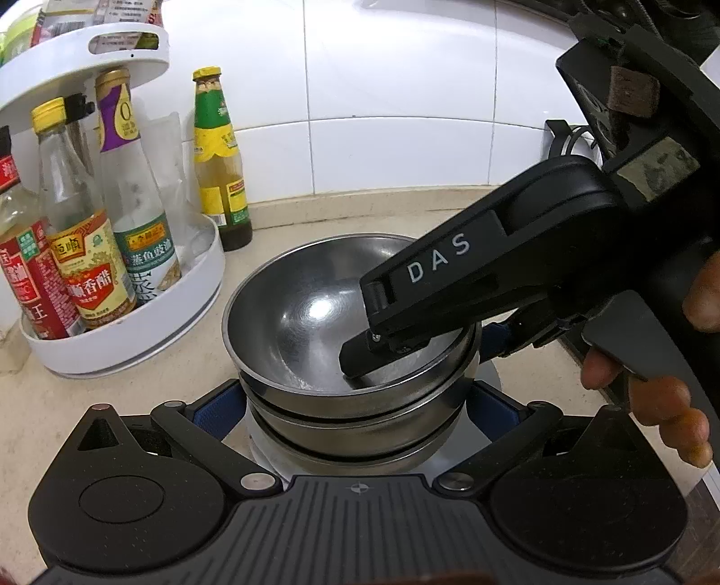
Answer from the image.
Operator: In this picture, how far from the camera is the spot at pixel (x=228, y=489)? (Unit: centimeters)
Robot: That's 5.9 centimeters.
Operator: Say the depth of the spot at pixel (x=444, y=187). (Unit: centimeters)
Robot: Approximately 56.8 centimeters.
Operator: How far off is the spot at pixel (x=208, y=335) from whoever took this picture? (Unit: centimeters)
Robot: I'd estimate 32.2 centimeters.
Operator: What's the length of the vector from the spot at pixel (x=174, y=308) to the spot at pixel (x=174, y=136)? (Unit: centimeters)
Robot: Best guess: 18.6 centimeters.
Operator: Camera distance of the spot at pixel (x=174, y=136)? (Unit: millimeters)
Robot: Estimated at 291 millimeters.
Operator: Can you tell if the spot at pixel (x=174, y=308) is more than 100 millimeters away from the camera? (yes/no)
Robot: yes
